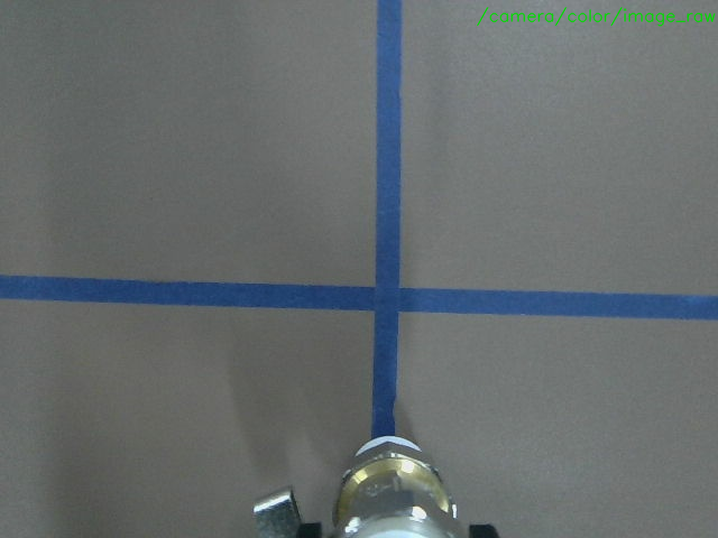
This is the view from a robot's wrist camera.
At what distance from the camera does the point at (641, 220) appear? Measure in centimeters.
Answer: 21.4
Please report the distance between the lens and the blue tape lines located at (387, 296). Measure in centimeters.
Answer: 21.8
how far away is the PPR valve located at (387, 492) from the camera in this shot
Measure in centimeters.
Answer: 16.8
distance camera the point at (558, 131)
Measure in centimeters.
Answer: 21.4
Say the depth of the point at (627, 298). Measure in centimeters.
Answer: 21.6
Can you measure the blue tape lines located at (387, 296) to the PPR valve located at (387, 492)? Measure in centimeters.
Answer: 7.9
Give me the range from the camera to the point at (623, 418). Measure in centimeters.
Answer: 21.8
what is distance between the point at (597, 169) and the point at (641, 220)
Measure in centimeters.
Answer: 2.8
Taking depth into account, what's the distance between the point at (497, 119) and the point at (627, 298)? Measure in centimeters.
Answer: 9.2
